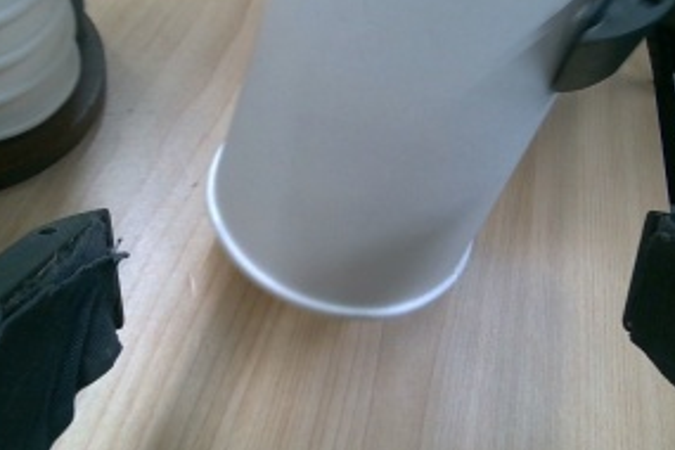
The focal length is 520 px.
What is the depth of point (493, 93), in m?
0.096
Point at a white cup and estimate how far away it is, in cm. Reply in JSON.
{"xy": [399, 95], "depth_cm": 9.8}
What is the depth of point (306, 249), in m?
0.132
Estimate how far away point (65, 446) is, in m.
0.141
